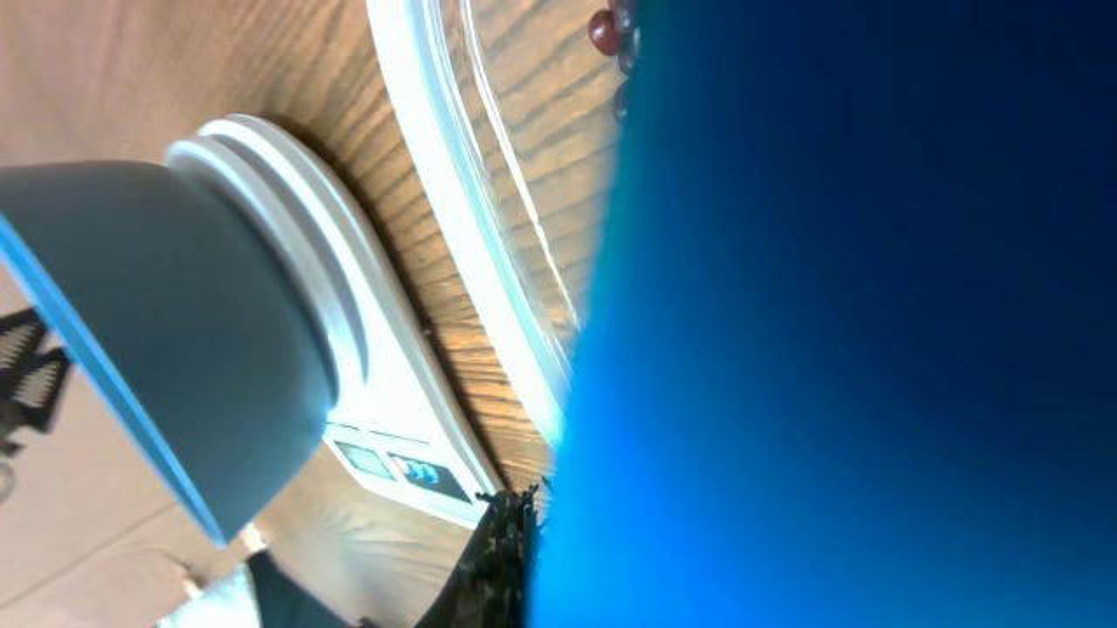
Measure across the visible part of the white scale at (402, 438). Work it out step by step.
Real size ~ 21.4 cm
Edge pixels: (225, 119), (455, 522)
Apparent size = sqrt((455 - 225)**2 + (522 - 119)**2) = 464 px
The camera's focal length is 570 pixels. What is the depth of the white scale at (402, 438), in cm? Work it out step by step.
Depth = focal length * real size / apparent size = 570 * 21.4 / 464 = 26.3 cm
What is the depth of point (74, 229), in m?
0.165
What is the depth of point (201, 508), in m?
0.185
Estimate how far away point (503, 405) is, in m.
0.236
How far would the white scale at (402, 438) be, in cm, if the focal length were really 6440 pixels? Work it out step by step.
Depth = focal length * real size / apparent size = 6440 * 21.4 / 464 = 297.0 cm
